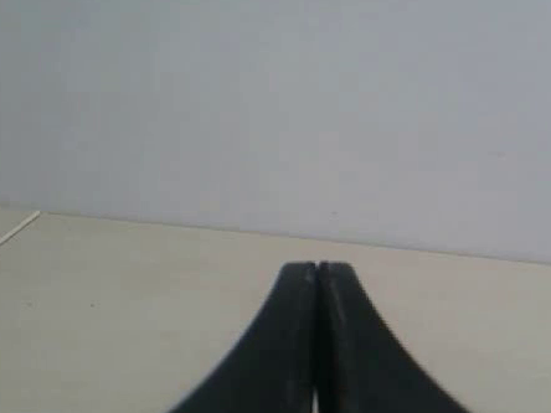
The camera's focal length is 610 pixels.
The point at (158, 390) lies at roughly 18.6 inches from the camera.
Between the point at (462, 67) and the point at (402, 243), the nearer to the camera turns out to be the point at (462, 67).
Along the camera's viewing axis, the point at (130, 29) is 24.6 inches out.
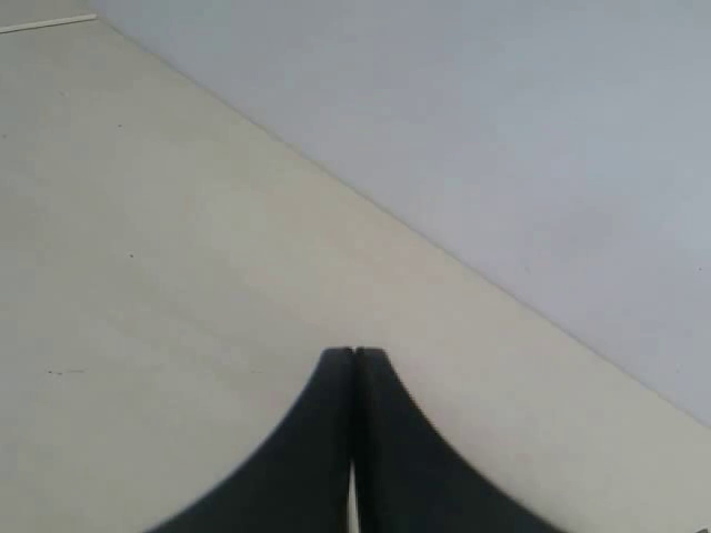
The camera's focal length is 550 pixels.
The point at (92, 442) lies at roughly 10.9 inches from the camera.
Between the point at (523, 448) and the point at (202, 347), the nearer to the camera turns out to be the point at (202, 347).
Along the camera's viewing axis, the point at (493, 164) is 24.3 inches out.
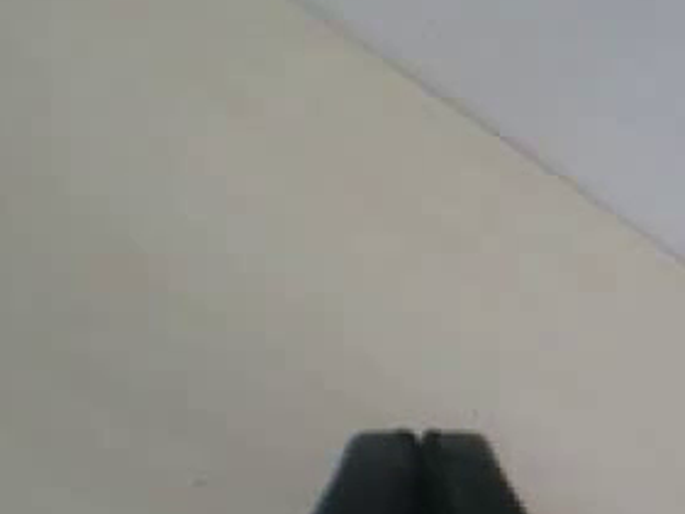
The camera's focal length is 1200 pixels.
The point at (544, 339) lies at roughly 21.3 inches from the camera.
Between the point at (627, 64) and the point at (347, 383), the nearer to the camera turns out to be the point at (347, 383).
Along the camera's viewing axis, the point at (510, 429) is 18.8 inches out.
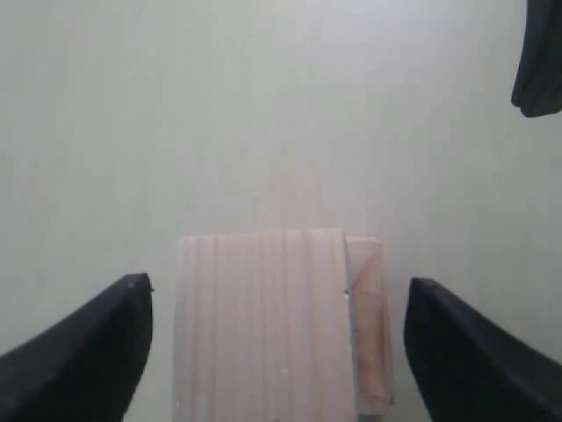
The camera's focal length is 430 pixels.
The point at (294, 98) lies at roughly 13.5 inches from the camera.
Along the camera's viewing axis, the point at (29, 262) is 13.5 inches out.
